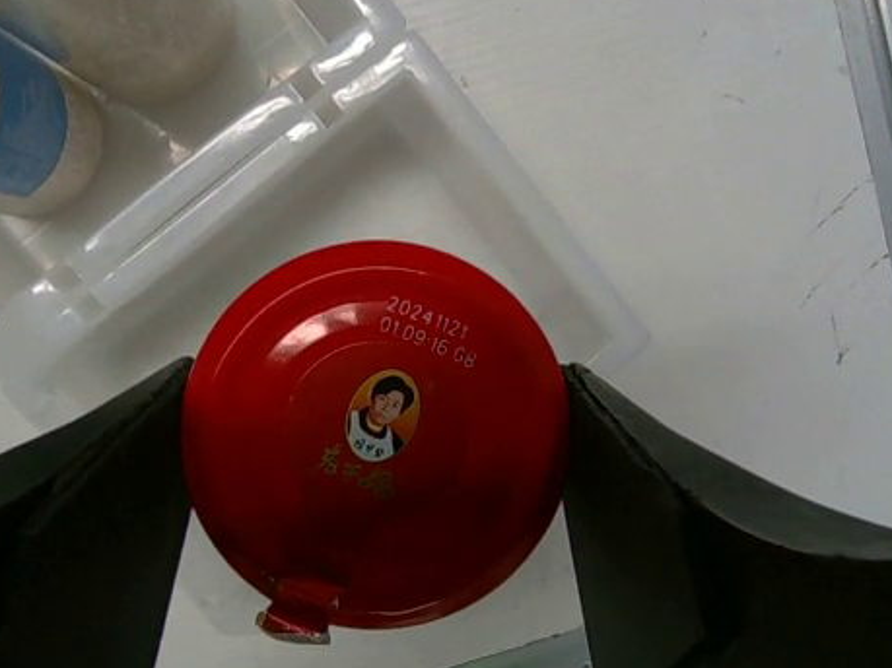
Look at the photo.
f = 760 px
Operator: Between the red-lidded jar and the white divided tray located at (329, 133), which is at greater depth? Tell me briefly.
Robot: Looks like the white divided tray.
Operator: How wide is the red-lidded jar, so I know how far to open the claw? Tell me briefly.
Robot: About 63 mm, judging by the image.
